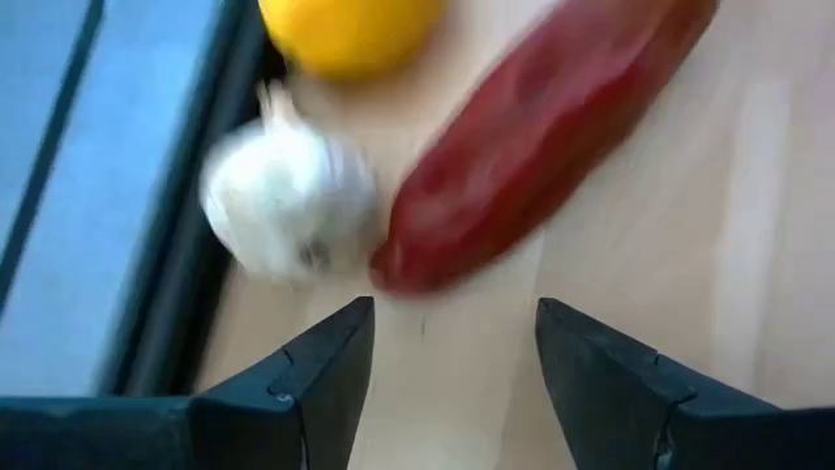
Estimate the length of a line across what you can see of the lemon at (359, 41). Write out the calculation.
Actual span ≈ 4.5 cm
Opposite edges: (273, 41), (423, 41)
Span in the image = 423 - 273 = 150 px
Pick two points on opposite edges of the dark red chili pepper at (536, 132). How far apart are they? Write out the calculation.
Actual span ≈ 3.7 cm
Opposite edges: (482, 82), (582, 176)
Span in the image = √((582 - 482)² + (176 - 82)²) = 137 px
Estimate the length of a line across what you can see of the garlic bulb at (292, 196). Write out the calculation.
Actual span ≈ 4.2 cm
Opposite edges: (233, 257), (346, 141)
Span in the image = √((346 - 233)² + (257 - 141)²) = 162 px
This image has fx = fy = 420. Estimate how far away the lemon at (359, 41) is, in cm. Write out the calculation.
Distance from the camera = focal length × actual span / span in the image = 420 × 4.5 / 150 = 12.6 cm
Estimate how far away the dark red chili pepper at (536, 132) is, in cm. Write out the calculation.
Distance from the camera = focal length × actual span / span in the image = 420 × 3.7 / 137 = 11.3 cm
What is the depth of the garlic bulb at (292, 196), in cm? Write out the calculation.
Distance from the camera = focal length × actual span / span in the image = 420 × 4.2 / 162 = 10.9 cm
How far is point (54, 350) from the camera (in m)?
0.154
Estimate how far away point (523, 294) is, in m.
0.128
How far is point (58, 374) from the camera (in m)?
0.152
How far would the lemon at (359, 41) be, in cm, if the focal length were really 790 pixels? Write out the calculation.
Distance from the camera = focal length × actual span / span in the image = 790 × 4.5 / 150 = 23.7 cm
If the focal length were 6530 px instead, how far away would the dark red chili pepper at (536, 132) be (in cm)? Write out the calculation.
Distance from the camera = focal length × actual span / span in the image = 6530 × 3.7 / 137 = 176.4 cm
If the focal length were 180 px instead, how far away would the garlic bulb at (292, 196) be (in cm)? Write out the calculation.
Distance from the camera = focal length × actual span / span in the image = 180 × 4.2 / 162 = 4.7 cm
